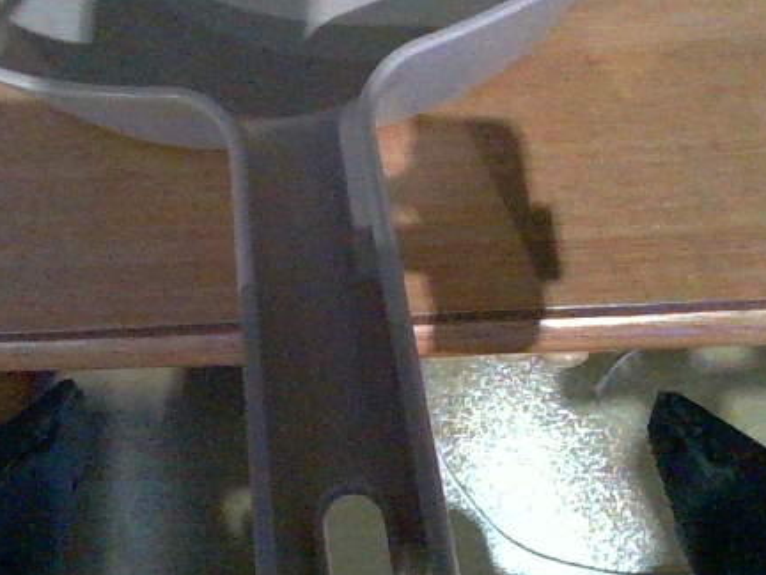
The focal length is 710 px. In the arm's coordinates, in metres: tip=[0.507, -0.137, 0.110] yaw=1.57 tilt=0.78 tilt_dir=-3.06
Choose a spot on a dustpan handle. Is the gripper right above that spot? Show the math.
Dustpan handle: pixel (309, 362)
Going straight down, the gripper lands at: (363, 418)
Error right in the picture ≈ -0.010 m
Error up in the picture ≈ 0.010 m
Picture right, in the arm's axes = (cos(yaw), sin(yaw)) = (cos(1.57), sin(1.57)) = (0.001, 1.000)
Picture up, in the arm's axes = (-sin(yaw), cos(yaw)) = (-1.000, 0.001)
Move = error right * picture right + error up * picture up = -0.010 * (0.001, 1.000) + 0.010 * (-1.000, 0.001) = (-0.010, -0.010) m
New position = tip + move = (0.507, -0.137) + (-0.010, -0.010) = (0.497, -0.147) m
Distance to move = sqrt((-0.010)^2 + (-0.010)^2) = 0.014 m
Lined up (within 0.02 m)? 0.014 < 0.02, so yes
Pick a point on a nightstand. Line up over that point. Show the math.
Nightstand: pixel (660, 183)
Going straight down, the gripper lands at: (363, 418)
Error right in the picture ≈ 0.085 m
Error up in the picture ≈ 0.068 m
Picture right, in the arm's axes = (cos(yaw), sin(yaw)) = (cos(1.57), sin(1.57)) = (0.001, 1.000)
Picture up, in the arm's axes = (-sin(yaw), cos(yaw)) = (-1.000, 0.001)
Move = error right * picture right + error up * picture up = 0.085 * (0.001, 1.000) + 0.068 * (-1.000, 0.001) = (-0.068, 0.085) m
New position = tip + move = (0.507, -0.137) + (-0.068, 0.085) = (0.439, -0.052) m
Distance to move = sqrt((-0.068)^2 + 0.085^2) = 0.109 m
Lined up before moving (within 0.02 m)? 0.109 >= 0.02, so no
